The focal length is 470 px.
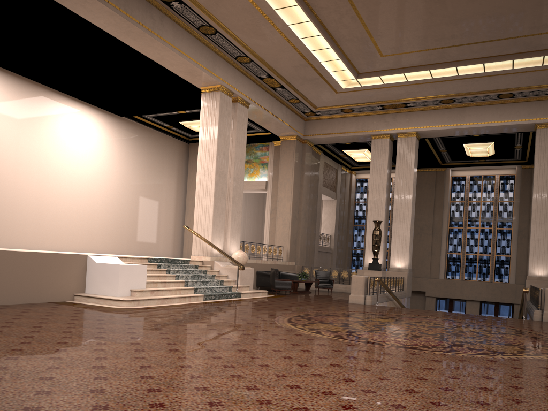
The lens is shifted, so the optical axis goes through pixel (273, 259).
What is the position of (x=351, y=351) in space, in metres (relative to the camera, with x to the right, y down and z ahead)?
(0.97, 1.14, 5.85)

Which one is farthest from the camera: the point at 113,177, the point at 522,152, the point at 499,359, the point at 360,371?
the point at 522,152

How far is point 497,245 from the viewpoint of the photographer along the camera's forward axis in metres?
23.4

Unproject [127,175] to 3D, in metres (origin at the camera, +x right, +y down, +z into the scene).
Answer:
(-5.86, -3.38, 18.87)

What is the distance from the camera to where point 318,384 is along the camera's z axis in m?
4.13

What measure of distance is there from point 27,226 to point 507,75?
15.9 meters

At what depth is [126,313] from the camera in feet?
26.8

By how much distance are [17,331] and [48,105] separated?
12.2 m

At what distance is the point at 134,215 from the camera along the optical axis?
19343 millimetres

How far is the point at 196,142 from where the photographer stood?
71.5 feet

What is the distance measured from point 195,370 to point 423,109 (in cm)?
1633

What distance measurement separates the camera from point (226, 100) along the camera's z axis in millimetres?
14762

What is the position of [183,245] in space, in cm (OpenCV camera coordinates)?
(-420, -66, 2198)

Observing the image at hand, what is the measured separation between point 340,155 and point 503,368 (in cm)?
1909

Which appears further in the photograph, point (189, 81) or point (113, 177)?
point (113, 177)

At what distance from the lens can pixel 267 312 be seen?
9.78 meters

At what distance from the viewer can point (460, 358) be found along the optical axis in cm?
582

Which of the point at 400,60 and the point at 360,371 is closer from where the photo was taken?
the point at 360,371

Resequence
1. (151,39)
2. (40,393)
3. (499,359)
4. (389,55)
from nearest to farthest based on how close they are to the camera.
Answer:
(40,393) → (499,359) → (151,39) → (389,55)

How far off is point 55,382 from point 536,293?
1261cm

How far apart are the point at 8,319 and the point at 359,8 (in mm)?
10447

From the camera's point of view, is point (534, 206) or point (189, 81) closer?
point (189, 81)

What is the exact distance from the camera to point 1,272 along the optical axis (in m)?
8.31
